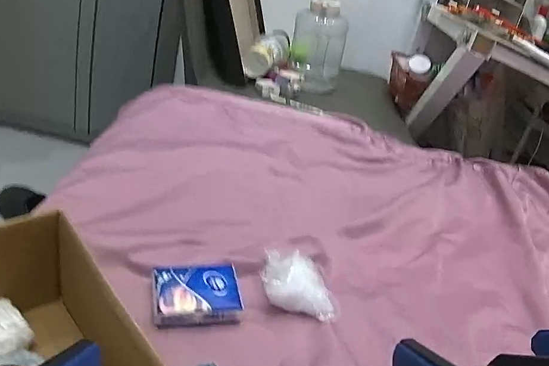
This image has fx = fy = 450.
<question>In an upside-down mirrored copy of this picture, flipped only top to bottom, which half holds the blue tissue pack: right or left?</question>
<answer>left</answer>
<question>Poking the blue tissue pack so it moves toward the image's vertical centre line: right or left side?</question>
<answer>left</answer>
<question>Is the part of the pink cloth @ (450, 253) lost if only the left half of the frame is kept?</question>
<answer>yes</answer>
